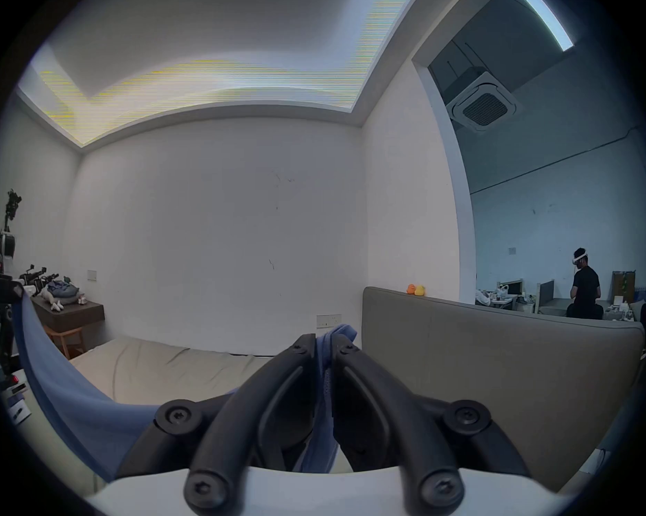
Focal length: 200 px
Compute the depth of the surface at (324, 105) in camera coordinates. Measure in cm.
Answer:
127.8
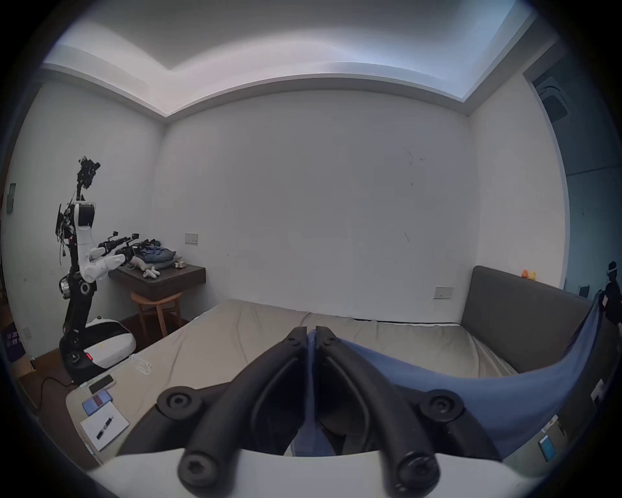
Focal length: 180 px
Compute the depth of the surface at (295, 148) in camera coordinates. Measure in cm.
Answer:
125.8
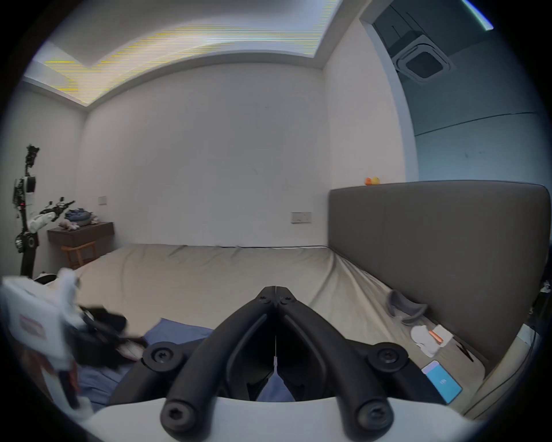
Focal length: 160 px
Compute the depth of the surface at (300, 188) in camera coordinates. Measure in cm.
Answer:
138.2
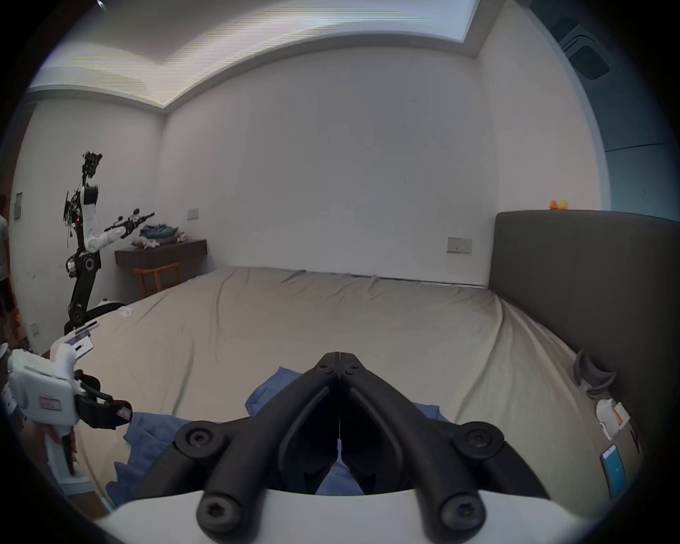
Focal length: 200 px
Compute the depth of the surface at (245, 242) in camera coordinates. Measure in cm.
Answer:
146.4
